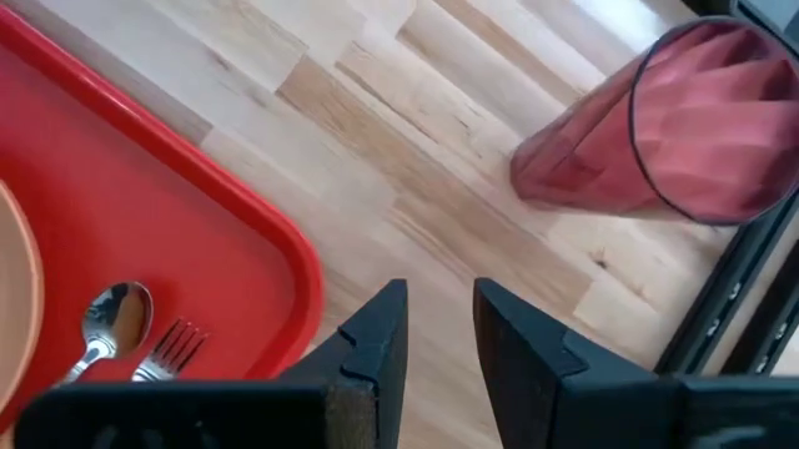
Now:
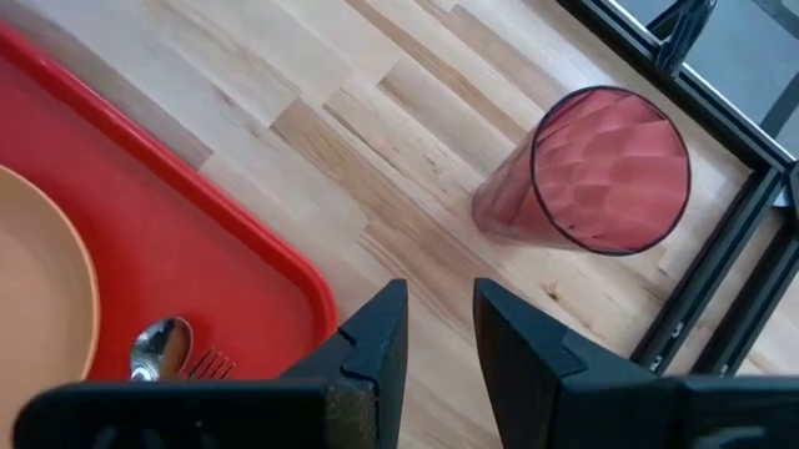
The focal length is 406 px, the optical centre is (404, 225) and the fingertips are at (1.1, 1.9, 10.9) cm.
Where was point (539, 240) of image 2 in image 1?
[603, 207]
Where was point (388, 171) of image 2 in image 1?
[416, 137]
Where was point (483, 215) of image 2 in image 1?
[526, 180]
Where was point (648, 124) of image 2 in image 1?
[764, 61]
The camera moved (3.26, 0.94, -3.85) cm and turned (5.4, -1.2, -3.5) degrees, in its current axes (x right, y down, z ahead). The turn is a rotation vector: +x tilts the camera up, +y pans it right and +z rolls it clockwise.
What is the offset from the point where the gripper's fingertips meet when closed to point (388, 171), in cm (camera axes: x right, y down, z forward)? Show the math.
Same point in image 1: (416, 137)
Lens distortion: small
Corrected for the turn = (416, 137) rotated by (-5.4, 1.2, 3.5) degrees = (428, 177)
Shift in x = 428 - 388 = 40 px
Pixels from centre = 428 - 404 = 24 px
Depth = (focal length * move right - pixels from centre * move ahead) / shift = (406 * 3.26 - 24 * (-3.85)) / 40 = (1323.56 - (-92.4)) / 40 = 1415.96 / 40 = 35.4 cm
Right of the camera = (x - centre x) * depth / focal length = (388 - 404) * 35.4 / 406 = -1.4 cm
Down from the camera = (y - centre y) * depth / focal length = (171 - 225) * 35.4 / 406 = -4.7 cm
From the fingertips = (right, down, depth) - fingertips = (-1.4, -4.7, 35.4) - (1.1, 1.9, 10.9) = (-2.5, -6.6, 24.5) cm
If I closed now, would that point be between the fingertips? no
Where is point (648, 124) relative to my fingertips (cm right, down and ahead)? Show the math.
Same point in image 1: (764, 61)
Lens distortion: small
Corrected for the turn = (764, 61) rotated by (-5.4, 1.2, 3.5) degrees = (776, 123)
Shift in x = 776 - 648 = 128 px
Pixels from centre = 776 - 404 = 372 px
Depth = (focal length * move right - pixels from centre * move ahead) / shift = (406 * 3.26 - 372 * (-3.85)) / 128 = (1323.56 - (-1432.2)) / 128 = 2755.76 / 128 = 21.5 cm
Right of the camera ≈ 13.1 cm
Down from the camera ≈ -5.5 cm
From the fingertips = (right, down, depth) - fingertips = (13.1, -5.5, 21.5) - (1.1, 1.9, 10.9) = (12.0, -7.4, 10.6) cm
If I closed now, would that point be between the fingertips? no
